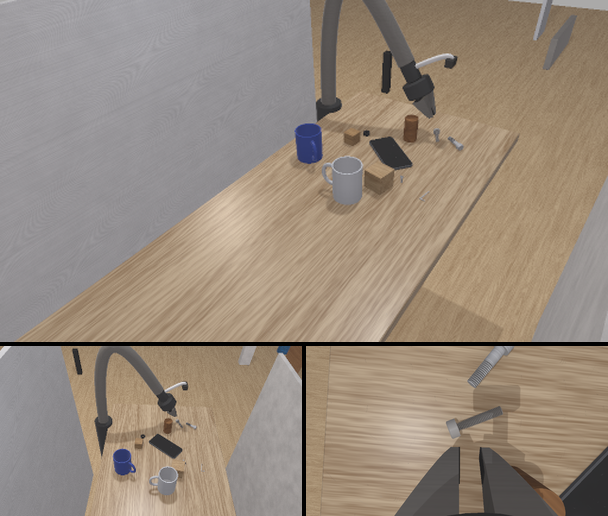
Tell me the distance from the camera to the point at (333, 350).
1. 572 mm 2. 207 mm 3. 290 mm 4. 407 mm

2

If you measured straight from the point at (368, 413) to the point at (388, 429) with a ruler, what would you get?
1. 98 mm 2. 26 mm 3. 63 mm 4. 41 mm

2

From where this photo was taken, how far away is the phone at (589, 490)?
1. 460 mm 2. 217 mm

2

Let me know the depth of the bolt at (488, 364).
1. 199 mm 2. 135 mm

1

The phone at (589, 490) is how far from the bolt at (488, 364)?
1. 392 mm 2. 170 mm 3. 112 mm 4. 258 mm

2

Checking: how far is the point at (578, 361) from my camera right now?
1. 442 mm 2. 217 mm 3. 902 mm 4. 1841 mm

2

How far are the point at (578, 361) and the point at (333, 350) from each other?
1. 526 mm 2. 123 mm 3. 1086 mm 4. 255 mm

4

